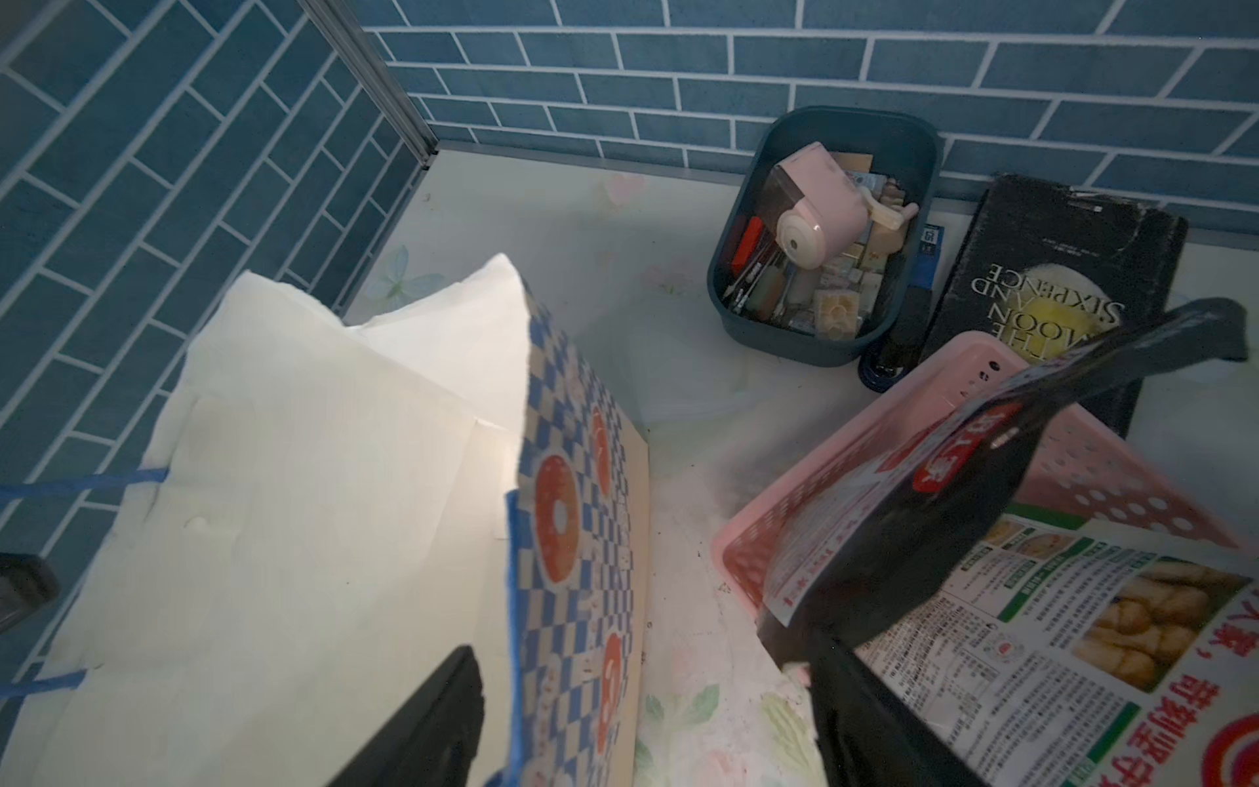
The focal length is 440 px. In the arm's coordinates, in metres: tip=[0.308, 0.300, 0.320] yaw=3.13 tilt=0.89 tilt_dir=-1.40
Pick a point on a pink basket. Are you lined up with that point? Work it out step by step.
Pink basket: at (1086, 473)
Spot straight below the gripper: (719, 626)
Offset right in the picture ≈ 0.263 m
Offset up in the picture ≈ 0.096 m
Picture right, in the arm's axes = (cos(yaw), sin(yaw)) = (cos(3.13), sin(3.13)) = (-1.000, 0.012)
Picture up, in the arm's axes = (-sin(yaw), cos(yaw)) = (-0.012, -1.000)
Move = offset right × picture right + offset up × picture up = 0.263 × (-1.000, 0.012) + 0.096 × (-0.012, -1.000) = (-0.264, -0.093) m
New position = tip + move = (0.308, 0.300) + (-0.264, -0.093) = (0.044, 0.207) m
Distance to move = √((-0.264)² + (-0.093)²) = 0.280 m
Lined up (within 0.02 m)? 0.280 ≥ 0.02, so no
